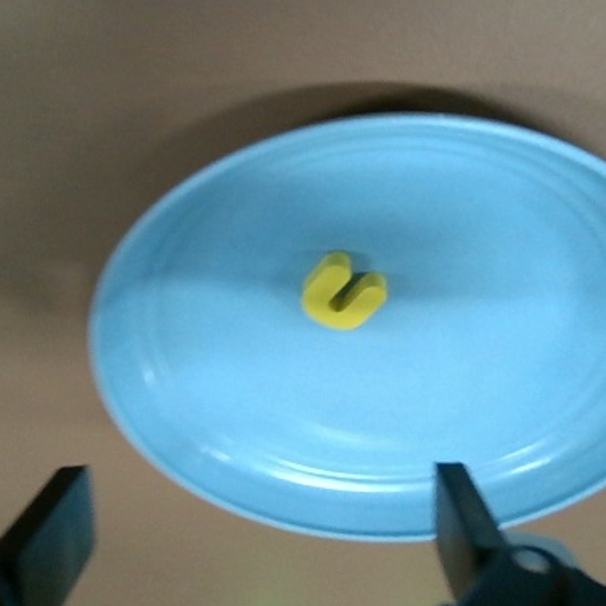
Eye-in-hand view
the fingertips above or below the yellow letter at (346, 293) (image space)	below
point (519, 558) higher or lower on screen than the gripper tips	lower
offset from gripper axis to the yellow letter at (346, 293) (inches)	1.0 to the right; 1.6 up
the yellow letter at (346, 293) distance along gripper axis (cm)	4.7
